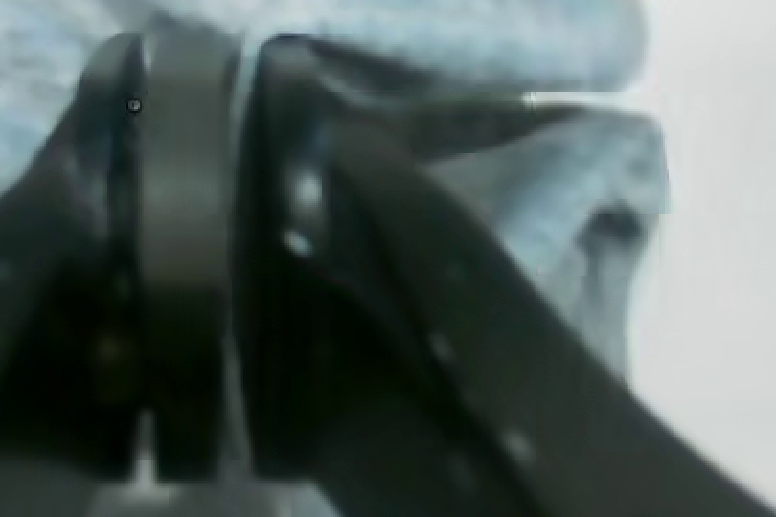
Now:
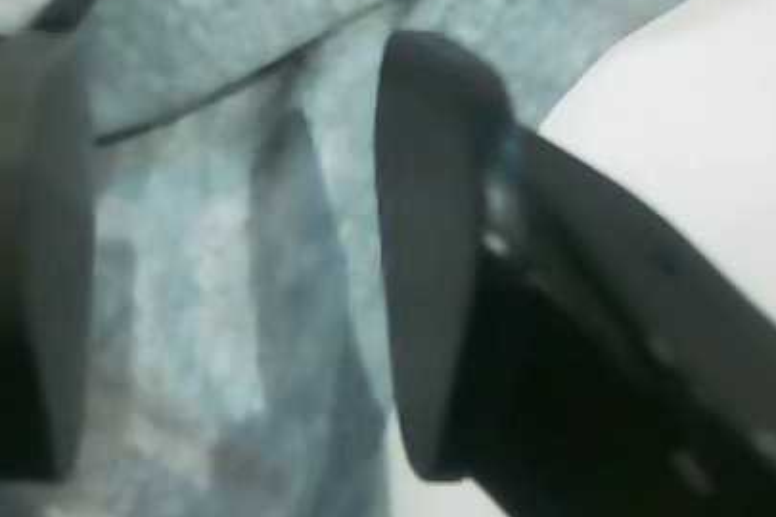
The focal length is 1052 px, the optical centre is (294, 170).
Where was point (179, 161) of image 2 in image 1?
out of view
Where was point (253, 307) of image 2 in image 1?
out of view
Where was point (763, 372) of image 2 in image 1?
on the gripper
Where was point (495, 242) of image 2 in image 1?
on the gripper
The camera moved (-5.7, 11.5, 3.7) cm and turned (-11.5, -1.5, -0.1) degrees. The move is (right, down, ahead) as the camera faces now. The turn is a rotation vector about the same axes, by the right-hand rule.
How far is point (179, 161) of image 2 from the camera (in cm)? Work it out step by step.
In image 1: out of view, so can't triangulate
Depth ≈ 13.6 cm
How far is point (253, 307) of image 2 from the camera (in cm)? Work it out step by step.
In image 1: out of view, so can't triangulate
Depth ≈ 13.9 cm
